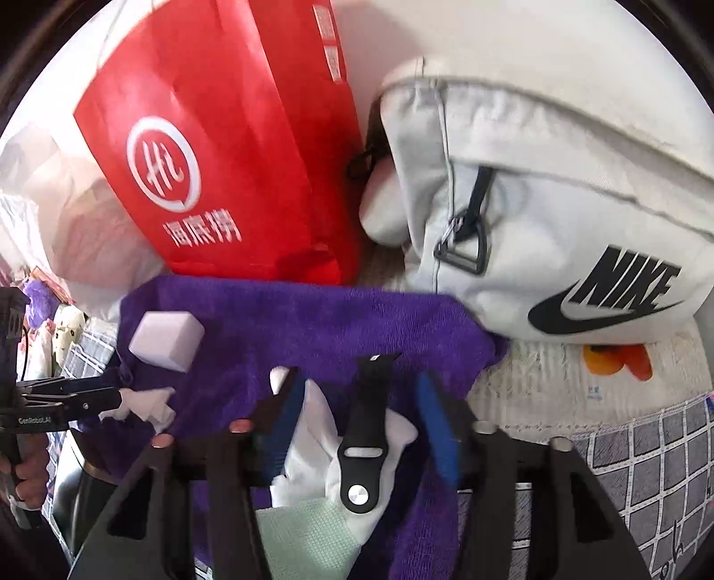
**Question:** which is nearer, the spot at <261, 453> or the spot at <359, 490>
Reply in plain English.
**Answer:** In the comparison between the spot at <261, 453> and the spot at <359, 490>, the closer to the camera is the spot at <261, 453>.

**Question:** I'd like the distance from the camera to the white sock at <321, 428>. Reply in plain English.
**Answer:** From where the picture was taken, the white sock at <321, 428> is about 13.7cm away.

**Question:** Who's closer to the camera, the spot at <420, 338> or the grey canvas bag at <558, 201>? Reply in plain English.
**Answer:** Of the spot at <420, 338> and the grey canvas bag at <558, 201>, the lower depth value goes to the grey canvas bag at <558, 201>.

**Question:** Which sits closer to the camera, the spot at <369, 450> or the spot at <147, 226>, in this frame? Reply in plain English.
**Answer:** In the comparison between the spot at <369, 450> and the spot at <147, 226>, the closer to the camera is the spot at <369, 450>.

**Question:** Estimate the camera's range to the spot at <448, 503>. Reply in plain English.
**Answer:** The camera sees the spot at <448, 503> at a depth of 10.3cm.

